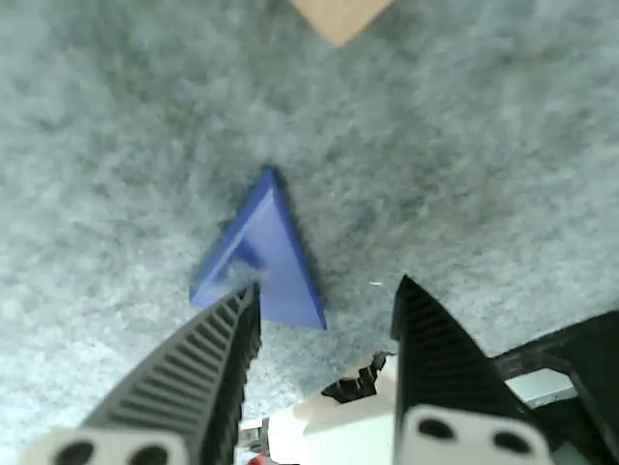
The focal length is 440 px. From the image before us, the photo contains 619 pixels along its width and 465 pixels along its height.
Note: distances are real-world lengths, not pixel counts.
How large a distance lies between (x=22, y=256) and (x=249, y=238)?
2.20 inches

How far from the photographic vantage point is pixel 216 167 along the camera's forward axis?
9.9 cm

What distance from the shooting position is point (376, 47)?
0.275 feet

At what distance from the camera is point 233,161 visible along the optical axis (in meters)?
0.10

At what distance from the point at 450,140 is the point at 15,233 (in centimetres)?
10.5

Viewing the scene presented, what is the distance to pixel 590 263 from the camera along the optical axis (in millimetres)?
152

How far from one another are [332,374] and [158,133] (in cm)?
13.0

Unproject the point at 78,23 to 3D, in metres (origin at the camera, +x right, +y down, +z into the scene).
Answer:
(-0.038, -0.035, 0.073)

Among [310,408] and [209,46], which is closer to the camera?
[209,46]

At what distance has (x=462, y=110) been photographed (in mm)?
98

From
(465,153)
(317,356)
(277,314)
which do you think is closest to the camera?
(465,153)

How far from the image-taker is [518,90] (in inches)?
3.78

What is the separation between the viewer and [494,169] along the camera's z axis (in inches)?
4.42

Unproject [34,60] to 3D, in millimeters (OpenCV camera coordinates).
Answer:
(-48, -30, 76)

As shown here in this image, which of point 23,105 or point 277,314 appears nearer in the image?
point 23,105

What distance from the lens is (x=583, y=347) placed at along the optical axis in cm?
19.7

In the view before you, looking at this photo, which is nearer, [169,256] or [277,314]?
[169,256]

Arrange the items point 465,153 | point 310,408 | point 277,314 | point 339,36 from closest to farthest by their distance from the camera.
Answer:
1. point 339,36
2. point 465,153
3. point 277,314
4. point 310,408

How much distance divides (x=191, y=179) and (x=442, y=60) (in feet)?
0.20

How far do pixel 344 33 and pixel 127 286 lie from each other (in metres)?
0.09

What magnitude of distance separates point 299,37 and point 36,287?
9.5 centimetres

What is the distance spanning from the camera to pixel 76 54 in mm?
77

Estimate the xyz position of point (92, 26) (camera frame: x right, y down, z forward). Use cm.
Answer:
(-3.6, -3.5, 7.4)
